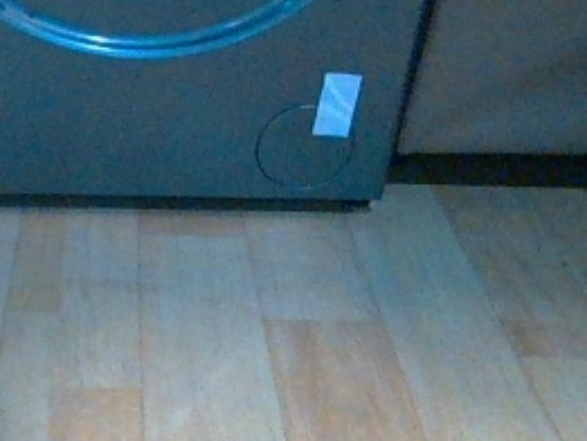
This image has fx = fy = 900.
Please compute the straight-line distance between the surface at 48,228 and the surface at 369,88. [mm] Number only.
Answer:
410
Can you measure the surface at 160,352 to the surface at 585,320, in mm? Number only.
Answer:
483
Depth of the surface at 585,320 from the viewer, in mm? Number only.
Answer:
1067
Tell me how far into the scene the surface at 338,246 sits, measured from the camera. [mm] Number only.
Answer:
1109
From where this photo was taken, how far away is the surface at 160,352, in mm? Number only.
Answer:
913
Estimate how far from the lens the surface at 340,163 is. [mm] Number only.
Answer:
1114
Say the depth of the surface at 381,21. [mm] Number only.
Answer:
1000
